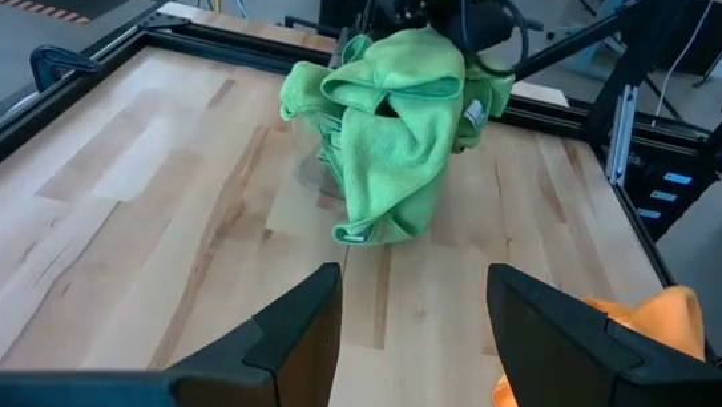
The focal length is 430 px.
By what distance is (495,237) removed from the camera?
1.611 ft

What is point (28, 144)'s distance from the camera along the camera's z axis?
18.51 inches

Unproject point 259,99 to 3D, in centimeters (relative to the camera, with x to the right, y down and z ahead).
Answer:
(-14.3, -14.8, 61.7)

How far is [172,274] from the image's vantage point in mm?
384

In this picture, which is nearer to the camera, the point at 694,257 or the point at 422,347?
the point at 422,347

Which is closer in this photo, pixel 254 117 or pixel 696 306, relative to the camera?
pixel 696 306

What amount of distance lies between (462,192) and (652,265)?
9.62 inches

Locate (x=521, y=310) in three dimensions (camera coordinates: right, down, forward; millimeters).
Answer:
(32, 21, 84)

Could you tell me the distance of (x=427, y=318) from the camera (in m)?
0.40

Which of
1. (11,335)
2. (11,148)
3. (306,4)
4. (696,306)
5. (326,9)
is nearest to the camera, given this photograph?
(11,335)

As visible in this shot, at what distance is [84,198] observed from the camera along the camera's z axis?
42.9cm

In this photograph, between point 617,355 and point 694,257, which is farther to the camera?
point 694,257

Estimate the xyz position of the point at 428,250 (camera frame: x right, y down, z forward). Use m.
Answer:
(0.073, 0.050, 0.458)

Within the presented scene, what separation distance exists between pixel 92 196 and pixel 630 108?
0.72m

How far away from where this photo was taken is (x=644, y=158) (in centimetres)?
71.7

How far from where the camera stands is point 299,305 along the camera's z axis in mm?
81

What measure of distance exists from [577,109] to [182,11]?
0.72 metres

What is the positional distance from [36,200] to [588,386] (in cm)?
49.5

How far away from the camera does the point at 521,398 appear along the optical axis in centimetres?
8.6

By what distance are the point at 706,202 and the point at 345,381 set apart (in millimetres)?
2743

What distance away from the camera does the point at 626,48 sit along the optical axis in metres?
0.62

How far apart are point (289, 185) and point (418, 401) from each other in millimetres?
269

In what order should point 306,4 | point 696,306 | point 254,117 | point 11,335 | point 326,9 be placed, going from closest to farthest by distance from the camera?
point 11,335, point 696,306, point 254,117, point 326,9, point 306,4
